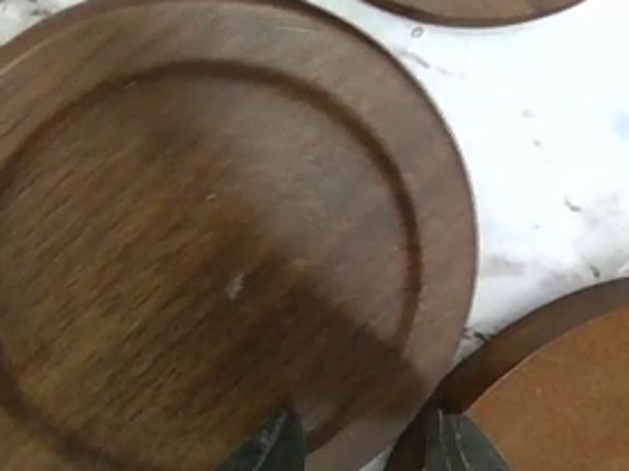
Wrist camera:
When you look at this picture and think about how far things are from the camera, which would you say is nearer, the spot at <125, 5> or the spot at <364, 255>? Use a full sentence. When the spot at <125, 5> and the spot at <364, 255> are compared by distance to the camera, the closer is the spot at <125, 5>.
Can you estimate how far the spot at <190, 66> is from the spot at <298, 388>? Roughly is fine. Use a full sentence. The straight-line distance between the spot at <298, 388> and the spot at <190, 66> is 6 cm.
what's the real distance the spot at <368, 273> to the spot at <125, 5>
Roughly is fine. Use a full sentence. The direct distance between the spot at <368, 273> and the spot at <125, 5> works out to 6 cm.
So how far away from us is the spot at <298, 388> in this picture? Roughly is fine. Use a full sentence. The z-distance from the camera to the spot at <298, 388> is 15 cm.
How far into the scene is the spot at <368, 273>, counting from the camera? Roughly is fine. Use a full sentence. The spot at <368, 273> is at a depth of 15 cm.
